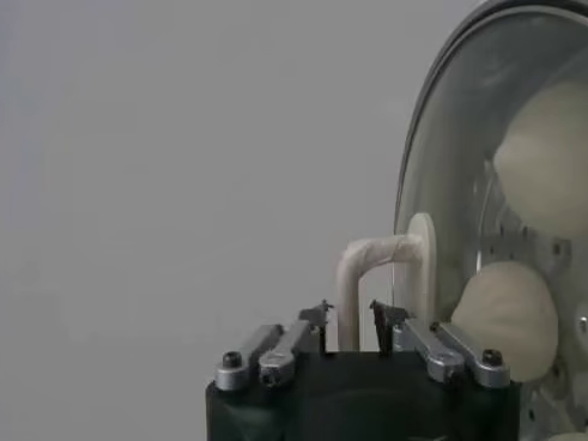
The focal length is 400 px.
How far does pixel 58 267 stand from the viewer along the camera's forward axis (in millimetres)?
507

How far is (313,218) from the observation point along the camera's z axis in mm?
511

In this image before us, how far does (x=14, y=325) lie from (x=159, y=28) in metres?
0.414

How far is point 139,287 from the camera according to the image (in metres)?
0.502

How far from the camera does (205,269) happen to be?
0.504 m

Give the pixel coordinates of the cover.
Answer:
(449, 156)

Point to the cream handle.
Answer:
(359, 270)

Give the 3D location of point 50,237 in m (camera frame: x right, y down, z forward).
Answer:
(-0.299, 0.022, 0.513)

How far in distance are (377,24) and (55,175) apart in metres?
0.467

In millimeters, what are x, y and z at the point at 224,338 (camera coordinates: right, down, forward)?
(-85, 146, 496)

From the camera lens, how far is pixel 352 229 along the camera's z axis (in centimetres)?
50.9

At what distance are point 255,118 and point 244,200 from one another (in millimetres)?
111

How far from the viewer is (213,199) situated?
1.686 ft

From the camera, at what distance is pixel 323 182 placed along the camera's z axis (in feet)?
1.691

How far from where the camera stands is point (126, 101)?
53.2 centimetres

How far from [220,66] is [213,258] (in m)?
0.253
